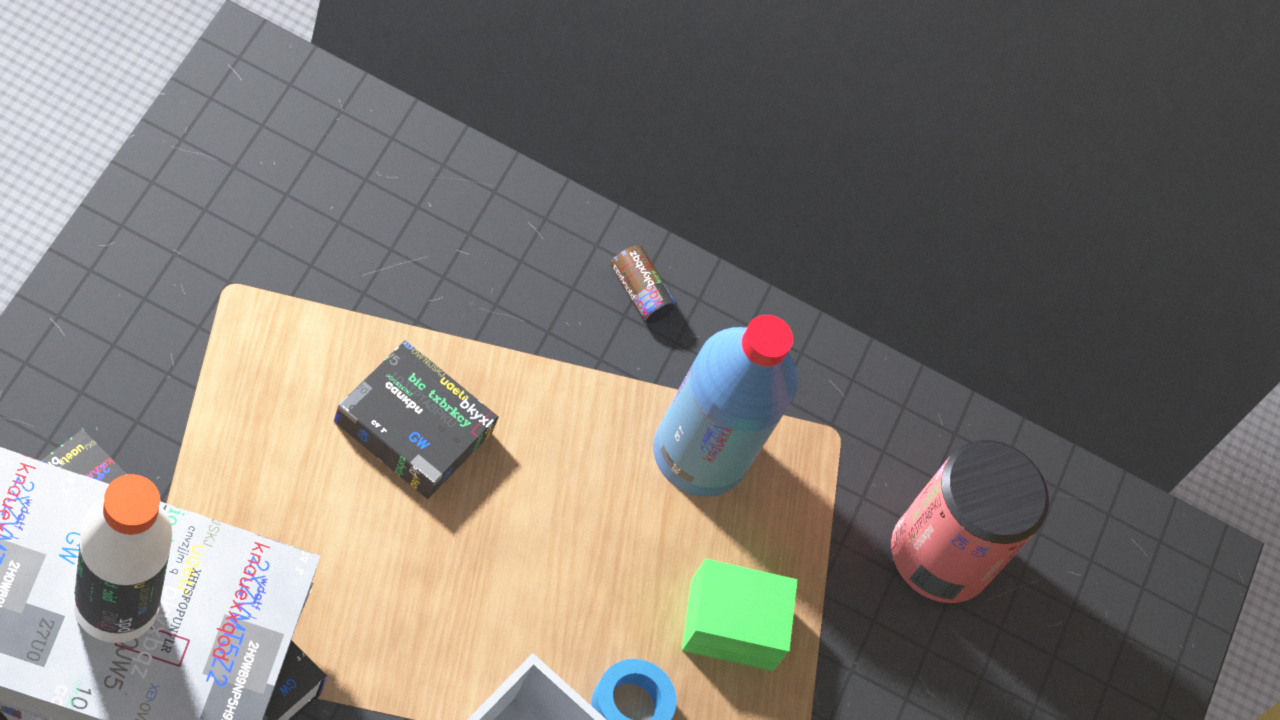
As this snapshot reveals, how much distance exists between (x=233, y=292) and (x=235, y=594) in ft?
0.86

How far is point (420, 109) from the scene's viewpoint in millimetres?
1782

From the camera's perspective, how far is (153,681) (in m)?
1.46

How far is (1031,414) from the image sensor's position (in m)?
2.20

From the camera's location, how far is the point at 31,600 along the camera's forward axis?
1460 millimetres

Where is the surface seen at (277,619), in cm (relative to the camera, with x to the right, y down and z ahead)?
(-21.7, 15.5, 149.1)

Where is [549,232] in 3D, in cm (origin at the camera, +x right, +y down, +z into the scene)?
(-6.4, -9.0, 175.9)

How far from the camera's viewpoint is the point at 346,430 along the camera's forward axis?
64.77 inches

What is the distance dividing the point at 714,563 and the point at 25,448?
44.8 centimetres

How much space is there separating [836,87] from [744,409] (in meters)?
0.46

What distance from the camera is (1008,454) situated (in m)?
1.63

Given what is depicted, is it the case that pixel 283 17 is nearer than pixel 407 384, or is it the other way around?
pixel 407 384

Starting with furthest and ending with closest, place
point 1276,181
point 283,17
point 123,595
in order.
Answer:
point 283,17 → point 1276,181 → point 123,595

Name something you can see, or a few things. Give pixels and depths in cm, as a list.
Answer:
- block (739, 615): 161.3 cm
- can (969, 521): 160.2 cm

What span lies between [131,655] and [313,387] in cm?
26.4

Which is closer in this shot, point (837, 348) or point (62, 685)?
point (62, 685)

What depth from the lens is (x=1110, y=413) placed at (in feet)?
7.06

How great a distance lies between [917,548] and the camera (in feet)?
5.45
